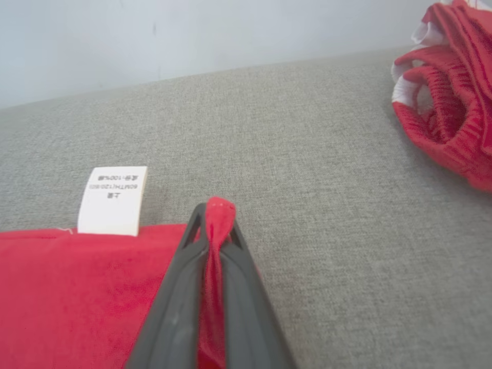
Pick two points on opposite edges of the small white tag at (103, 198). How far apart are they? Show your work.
Real size: about 2.4 cm
Edges: (83, 196), (141, 203)
Size in the image = sqrt((141 - 83)^2 + (203 - 196)^2) = 58 px
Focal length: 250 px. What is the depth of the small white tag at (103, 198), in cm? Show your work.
Depth = focal length * real size / size in the image = 250 * 2.4 / 58 = 10.3 cm
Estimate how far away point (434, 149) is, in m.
0.110
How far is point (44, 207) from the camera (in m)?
0.123
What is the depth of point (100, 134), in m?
0.160
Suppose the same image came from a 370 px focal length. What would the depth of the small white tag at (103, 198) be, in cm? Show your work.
Depth = focal length * real size / size in the image = 370 * 2.4 / 58 = 15.3 cm
